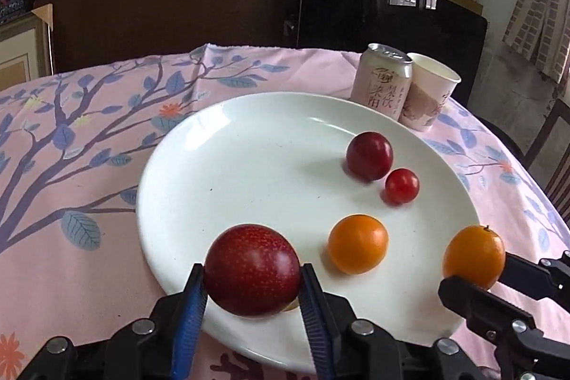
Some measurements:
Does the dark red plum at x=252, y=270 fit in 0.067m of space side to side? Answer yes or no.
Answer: Yes
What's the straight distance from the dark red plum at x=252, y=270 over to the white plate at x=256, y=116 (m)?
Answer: 0.199
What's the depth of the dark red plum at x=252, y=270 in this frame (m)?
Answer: 0.102
